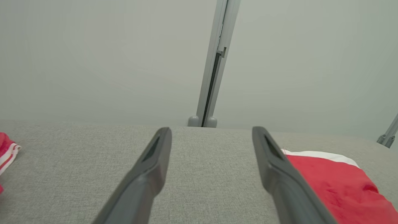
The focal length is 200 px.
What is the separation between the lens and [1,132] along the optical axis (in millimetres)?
321

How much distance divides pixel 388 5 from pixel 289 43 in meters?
0.418

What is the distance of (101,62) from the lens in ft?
2.052

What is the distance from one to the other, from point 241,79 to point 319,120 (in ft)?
1.462

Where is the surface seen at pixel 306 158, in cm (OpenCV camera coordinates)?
(16.4, 7.0, 29.3)

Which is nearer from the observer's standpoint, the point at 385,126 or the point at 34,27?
the point at 34,27

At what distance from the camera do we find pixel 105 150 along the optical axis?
1.032 ft

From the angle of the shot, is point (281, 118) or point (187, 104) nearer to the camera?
point (187, 104)

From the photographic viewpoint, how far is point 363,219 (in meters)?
0.203

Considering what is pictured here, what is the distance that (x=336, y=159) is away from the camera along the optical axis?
302 millimetres

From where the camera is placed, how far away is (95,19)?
572 mm

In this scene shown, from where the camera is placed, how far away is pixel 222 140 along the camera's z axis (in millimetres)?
400

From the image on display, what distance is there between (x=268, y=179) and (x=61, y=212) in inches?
8.84

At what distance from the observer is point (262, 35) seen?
2.195ft

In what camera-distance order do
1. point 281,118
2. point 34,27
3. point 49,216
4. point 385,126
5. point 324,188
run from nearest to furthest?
point 49,216 < point 324,188 < point 34,27 < point 281,118 < point 385,126

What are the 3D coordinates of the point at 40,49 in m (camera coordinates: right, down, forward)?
(-0.430, -0.171, 0.581)

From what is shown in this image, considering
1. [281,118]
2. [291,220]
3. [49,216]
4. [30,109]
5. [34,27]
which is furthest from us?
[281,118]

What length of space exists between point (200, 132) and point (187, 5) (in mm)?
396

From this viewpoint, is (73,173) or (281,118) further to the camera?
(281,118)

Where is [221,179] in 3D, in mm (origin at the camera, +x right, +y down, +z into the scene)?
(32, 97, 286)

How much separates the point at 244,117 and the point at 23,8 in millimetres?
737

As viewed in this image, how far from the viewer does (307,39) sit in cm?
69.5

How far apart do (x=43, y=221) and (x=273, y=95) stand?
0.749m
